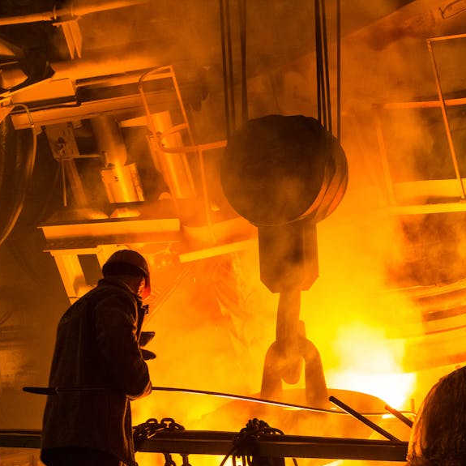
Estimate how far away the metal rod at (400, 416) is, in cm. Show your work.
Opposite edges: (384, 405), (412, 425)
Actual span ≈ 13.3 cm
Span in the image = √((412 - 384)² + (425 - 405)²) = 34 px
Focal length ≈ 850 px
Depth = focal length · actual span / span in the image = 850 · 13.3 / 34 = 332.5 cm
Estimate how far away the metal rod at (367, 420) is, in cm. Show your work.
Opposite edges: (328, 397), (398, 441)
Actual span ≈ 31.7 cm
Span in the image = √((398 - 328)² + (441 - 397)²) = 83 px
Depth = focal length · actual span / span in the image = 850 · 31.7 / 83 = 324.6 cm
